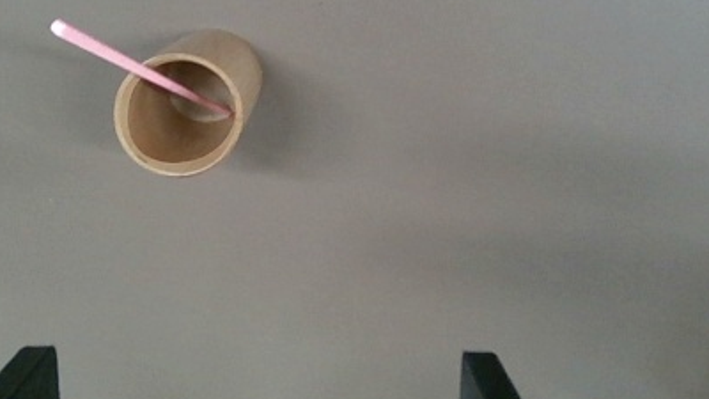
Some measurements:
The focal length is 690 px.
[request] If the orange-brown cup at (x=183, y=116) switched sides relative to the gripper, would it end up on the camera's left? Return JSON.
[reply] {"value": "no"}
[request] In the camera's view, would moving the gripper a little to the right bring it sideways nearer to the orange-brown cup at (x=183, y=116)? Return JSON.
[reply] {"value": "no"}
